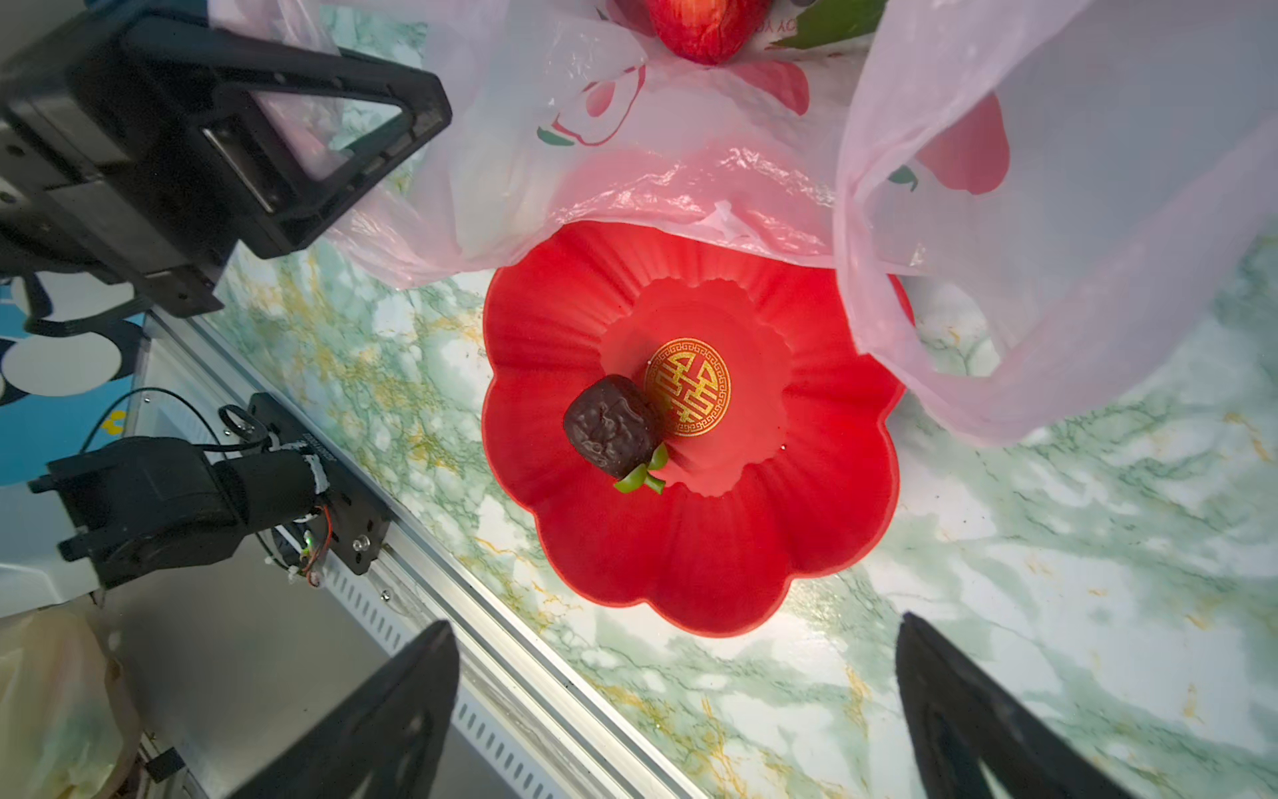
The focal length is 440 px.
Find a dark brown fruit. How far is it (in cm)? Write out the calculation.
Position in the image: (610, 425)
Opposite edges: (585, 389), (640, 464)
Size in the image = √((640 − 585)² + (464 − 389)²) = 93 px
Actual size ≈ 5.2 cm
Depth = focal length × actual size ÷ size in the image = 440 × 5.2 ÷ 93 = 24.6 cm
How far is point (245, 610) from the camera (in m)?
0.488
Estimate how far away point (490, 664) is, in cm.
37.3
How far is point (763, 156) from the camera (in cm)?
20.9
